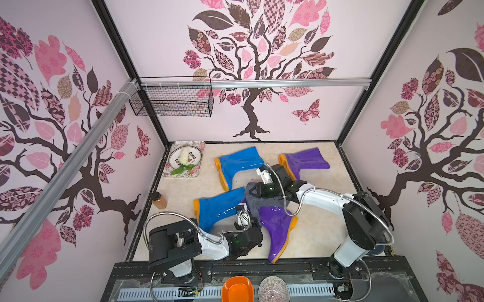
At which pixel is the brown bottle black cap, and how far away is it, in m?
(159, 200), 0.871 m
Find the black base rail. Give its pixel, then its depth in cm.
(133, 271), 76.5 cm
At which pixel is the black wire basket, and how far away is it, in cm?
(158, 97), 96.4 cm
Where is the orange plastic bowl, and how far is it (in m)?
(235, 288), 0.713 m
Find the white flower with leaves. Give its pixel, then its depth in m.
(184, 152), 1.111 m
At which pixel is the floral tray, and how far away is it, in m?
(184, 159), 1.082 m
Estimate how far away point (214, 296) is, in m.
0.702
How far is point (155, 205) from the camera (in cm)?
90.7
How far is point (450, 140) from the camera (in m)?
0.602
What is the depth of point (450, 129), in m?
0.605
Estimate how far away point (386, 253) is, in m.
0.813
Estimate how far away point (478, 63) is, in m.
0.534
